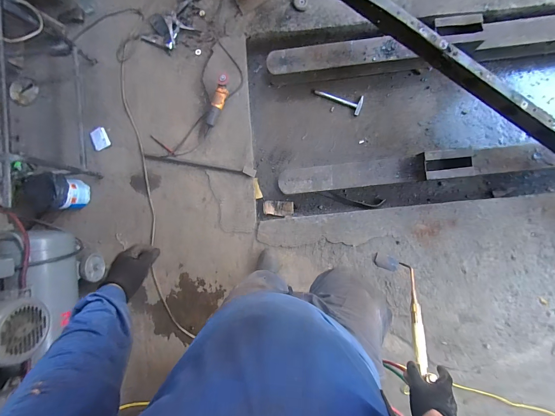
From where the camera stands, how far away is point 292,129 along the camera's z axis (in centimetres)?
153.0

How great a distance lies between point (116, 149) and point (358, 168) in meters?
1.307

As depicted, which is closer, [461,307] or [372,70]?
[461,307]

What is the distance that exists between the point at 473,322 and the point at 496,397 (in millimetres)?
399

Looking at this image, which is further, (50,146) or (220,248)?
(50,146)

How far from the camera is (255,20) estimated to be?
57.09 inches

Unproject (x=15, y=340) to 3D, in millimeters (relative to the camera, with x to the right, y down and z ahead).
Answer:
(-847, 429, 854)

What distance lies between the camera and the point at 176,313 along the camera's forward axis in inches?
55.49

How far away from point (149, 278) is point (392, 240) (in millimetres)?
1302

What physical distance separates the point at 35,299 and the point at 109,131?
88.6 cm

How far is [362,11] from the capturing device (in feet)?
3.921

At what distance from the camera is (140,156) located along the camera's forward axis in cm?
145.4

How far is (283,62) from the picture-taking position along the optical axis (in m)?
1.391

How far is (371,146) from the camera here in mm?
1505

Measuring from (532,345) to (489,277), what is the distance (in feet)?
1.415

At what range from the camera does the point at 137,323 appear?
1400 mm

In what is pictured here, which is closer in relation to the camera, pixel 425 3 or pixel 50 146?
pixel 425 3

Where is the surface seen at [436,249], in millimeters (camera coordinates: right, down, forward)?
(829, 215, 1380)

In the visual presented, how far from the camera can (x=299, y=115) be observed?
1.527 metres

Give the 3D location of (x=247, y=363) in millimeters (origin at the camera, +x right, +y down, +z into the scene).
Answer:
(-32, 167, 282)

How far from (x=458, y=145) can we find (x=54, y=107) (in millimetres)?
2377
